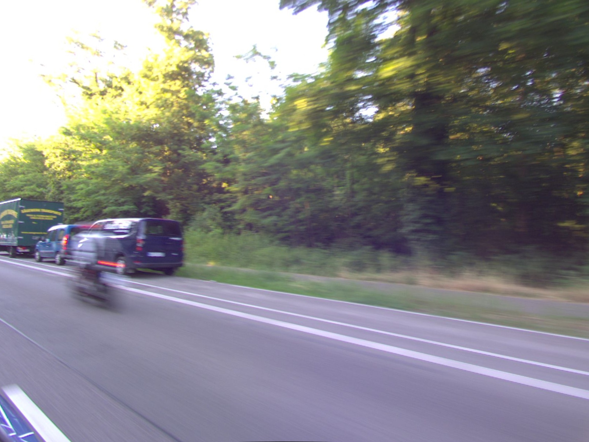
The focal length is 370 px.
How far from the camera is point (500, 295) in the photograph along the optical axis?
9.71 m

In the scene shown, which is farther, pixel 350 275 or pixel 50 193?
pixel 50 193

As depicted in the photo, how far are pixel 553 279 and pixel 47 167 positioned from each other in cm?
4612

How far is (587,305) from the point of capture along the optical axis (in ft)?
27.5

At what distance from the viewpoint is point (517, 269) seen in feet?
34.4

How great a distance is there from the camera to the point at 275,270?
467 inches

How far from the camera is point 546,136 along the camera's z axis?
921cm

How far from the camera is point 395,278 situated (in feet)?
39.4

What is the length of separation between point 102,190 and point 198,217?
12.9 meters

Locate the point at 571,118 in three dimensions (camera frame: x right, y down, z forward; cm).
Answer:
(749, -271, 1009)

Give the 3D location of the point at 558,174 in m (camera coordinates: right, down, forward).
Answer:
(12.56, -2.13, 17.72)

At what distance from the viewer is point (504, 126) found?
1002 cm

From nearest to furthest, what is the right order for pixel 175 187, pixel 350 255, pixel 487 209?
pixel 350 255
pixel 487 209
pixel 175 187

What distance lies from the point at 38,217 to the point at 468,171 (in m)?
21.5

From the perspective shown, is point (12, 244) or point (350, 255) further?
point (12, 244)

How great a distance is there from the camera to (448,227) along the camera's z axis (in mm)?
13155

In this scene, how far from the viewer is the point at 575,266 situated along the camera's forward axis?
10.5 metres

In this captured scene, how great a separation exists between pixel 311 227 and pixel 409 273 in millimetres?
13118

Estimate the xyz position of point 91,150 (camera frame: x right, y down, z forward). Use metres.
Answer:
(-17.11, -5.75, 30.65)

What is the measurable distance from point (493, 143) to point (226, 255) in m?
12.2

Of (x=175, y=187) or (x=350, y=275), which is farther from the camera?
(x=175, y=187)

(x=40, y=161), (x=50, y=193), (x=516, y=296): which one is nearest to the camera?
(x=516, y=296)

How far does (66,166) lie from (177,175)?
48.4 ft
